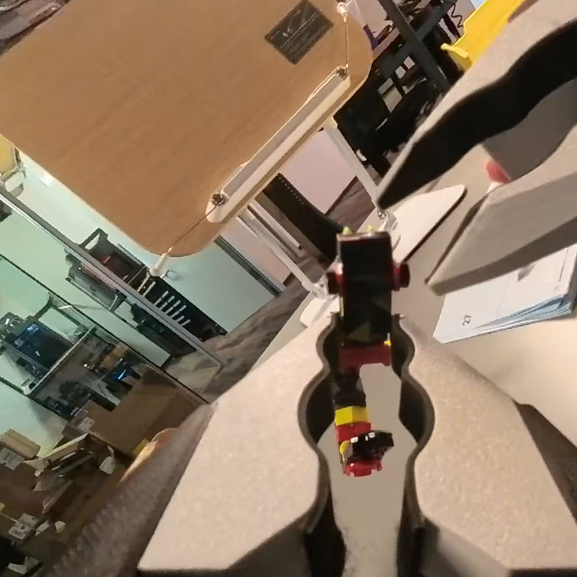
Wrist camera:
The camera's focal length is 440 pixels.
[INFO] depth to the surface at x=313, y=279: 156.9 in
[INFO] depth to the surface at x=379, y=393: 11.8 in
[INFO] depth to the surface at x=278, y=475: 3.0 in
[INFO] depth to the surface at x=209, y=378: 169.6 in
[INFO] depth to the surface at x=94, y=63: 19.6 in
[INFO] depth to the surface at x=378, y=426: 10.5 in
